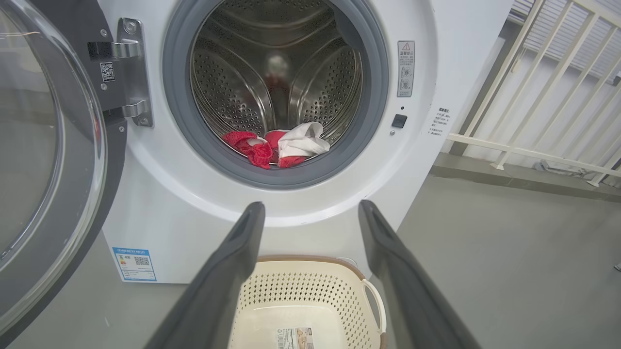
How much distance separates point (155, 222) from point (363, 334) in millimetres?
468

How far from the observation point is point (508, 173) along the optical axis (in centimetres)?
154.6

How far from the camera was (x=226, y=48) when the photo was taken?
620 millimetres

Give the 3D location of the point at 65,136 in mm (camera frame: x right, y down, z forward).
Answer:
(-224, -49, 205)

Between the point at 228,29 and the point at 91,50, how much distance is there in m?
0.434

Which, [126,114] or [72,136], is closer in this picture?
[72,136]

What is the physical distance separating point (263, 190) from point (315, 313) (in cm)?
34.8

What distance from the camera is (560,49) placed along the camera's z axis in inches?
45.54

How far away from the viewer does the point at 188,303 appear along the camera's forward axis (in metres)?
0.060

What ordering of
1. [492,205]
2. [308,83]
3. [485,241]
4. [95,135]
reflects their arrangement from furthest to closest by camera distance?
[492,205] > [485,241] > [308,83] > [95,135]

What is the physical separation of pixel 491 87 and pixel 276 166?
147.0 centimetres

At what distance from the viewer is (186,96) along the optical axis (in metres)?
0.345

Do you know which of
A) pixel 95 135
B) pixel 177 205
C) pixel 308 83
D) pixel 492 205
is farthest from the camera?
pixel 492 205

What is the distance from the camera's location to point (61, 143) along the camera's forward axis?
0.686ft

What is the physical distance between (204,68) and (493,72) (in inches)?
58.58

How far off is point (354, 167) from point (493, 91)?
1.389 metres

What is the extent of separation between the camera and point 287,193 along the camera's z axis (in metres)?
0.467

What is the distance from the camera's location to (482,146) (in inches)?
61.72

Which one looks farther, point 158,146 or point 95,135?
point 158,146

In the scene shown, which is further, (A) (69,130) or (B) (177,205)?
(B) (177,205)

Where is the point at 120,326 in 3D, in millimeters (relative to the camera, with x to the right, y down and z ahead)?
(-394, 285, 472)

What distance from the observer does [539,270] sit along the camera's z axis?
0.912 metres

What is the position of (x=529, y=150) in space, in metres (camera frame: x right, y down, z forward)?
(1.472, -0.263, 1.515)
